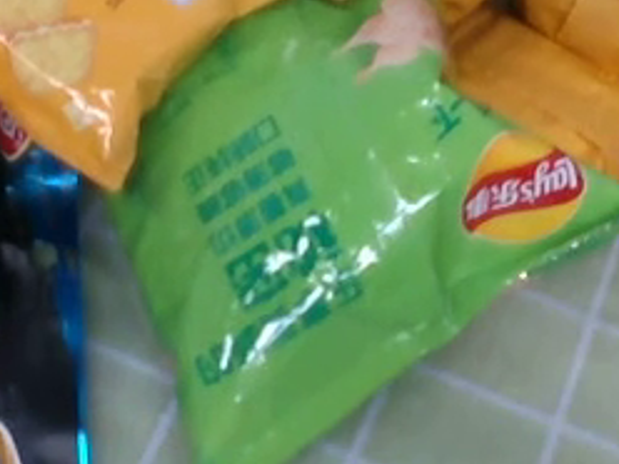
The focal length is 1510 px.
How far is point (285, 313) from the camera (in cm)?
37.8
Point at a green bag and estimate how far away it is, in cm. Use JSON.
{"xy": [323, 210], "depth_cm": 37.8}
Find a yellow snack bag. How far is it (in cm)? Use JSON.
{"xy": [610, 8], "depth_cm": 45.2}
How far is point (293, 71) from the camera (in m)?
0.390
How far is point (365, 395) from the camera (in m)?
0.387
